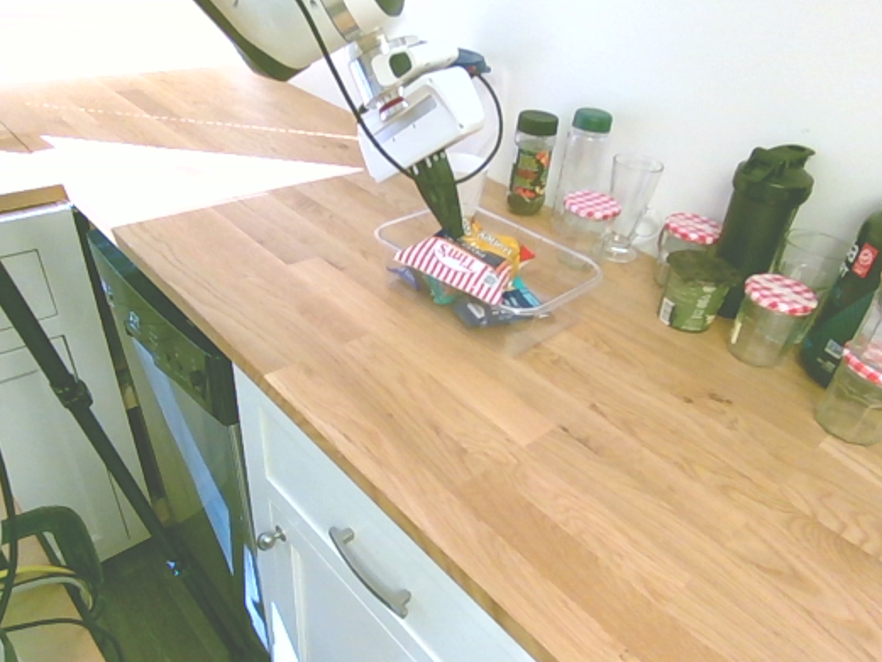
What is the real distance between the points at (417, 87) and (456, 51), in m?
0.058
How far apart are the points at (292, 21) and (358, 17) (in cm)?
6.4
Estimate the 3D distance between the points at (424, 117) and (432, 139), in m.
0.025
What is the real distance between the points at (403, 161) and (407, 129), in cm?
4.1
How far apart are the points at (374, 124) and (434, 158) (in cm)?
9.8
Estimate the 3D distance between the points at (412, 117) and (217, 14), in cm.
23.2
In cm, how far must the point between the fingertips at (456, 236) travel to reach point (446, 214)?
3.2
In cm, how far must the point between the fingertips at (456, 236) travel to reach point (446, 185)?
6.2
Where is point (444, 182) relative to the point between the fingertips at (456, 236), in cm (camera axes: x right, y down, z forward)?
-1.4, -5.7, -2.9
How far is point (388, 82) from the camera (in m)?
0.718
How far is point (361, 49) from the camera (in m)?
0.720
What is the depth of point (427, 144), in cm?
74.4
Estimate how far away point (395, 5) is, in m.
0.660
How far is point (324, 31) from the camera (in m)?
0.650
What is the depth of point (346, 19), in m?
0.643
